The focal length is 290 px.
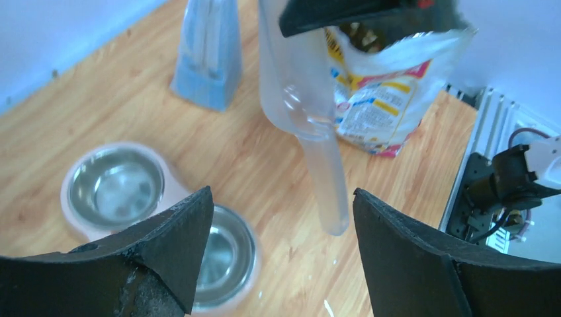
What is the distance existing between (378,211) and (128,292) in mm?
88

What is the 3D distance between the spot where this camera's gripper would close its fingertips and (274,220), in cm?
32.4

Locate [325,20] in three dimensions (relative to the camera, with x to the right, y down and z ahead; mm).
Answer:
(26, -94, 189)

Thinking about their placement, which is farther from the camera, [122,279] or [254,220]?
[254,220]

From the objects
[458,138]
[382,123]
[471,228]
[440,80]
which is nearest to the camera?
[440,80]

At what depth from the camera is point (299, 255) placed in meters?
0.45

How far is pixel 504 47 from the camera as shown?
615mm

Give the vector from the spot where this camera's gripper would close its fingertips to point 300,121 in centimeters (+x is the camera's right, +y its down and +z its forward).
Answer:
(1.3, -4.8, 7.1)

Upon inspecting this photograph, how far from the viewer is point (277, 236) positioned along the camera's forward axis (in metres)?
0.45

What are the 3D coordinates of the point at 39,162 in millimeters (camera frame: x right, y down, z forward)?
(-375, 1, 431)

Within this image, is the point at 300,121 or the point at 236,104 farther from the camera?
the point at 236,104

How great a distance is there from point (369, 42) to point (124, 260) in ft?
0.96

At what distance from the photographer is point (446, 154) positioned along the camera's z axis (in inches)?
23.03

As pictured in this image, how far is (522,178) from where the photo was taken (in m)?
0.42

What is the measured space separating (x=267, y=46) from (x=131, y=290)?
0.592 feet

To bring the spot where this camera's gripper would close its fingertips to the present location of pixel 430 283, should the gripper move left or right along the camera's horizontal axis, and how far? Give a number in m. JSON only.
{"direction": "right", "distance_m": 0.039}

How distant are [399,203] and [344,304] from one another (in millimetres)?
203

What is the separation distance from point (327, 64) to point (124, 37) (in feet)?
1.68

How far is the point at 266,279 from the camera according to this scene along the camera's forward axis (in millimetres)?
425

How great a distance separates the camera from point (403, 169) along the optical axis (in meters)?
0.55

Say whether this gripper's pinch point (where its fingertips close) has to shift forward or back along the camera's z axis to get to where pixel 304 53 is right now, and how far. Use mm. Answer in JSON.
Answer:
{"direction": "forward", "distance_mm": 56}

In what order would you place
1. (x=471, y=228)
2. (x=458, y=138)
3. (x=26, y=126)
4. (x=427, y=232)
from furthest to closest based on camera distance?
(x=458, y=138) > (x=471, y=228) > (x=26, y=126) > (x=427, y=232)

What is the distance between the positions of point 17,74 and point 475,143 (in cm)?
86.6

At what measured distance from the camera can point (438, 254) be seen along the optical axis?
7.1 centimetres

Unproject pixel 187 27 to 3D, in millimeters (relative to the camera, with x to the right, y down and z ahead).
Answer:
(-138, -188, 399)

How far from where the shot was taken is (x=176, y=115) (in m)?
0.51

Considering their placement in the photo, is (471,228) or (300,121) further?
(471,228)
